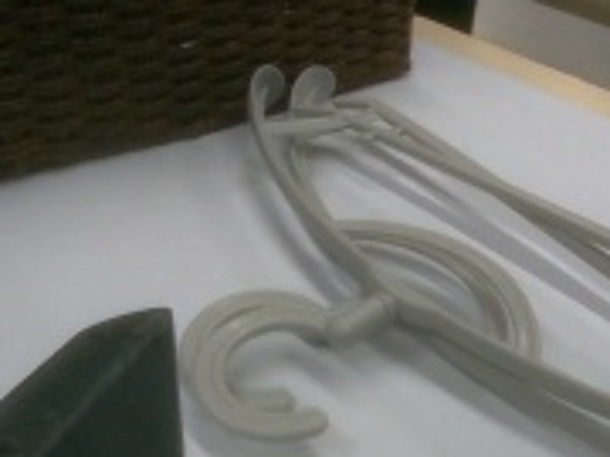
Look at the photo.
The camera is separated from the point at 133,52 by 42.1 centimetres.
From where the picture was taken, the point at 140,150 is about 44.8 centimetres away.
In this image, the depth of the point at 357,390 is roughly 27.8 centimetres.
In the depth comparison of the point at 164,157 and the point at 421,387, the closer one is the point at 421,387.
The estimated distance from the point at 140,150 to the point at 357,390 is 23.0 centimetres.
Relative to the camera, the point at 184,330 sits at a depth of 30.9 centimetres.
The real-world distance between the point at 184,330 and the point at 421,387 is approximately 10.1 centimetres.
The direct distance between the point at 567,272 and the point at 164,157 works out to 23.5 centimetres.
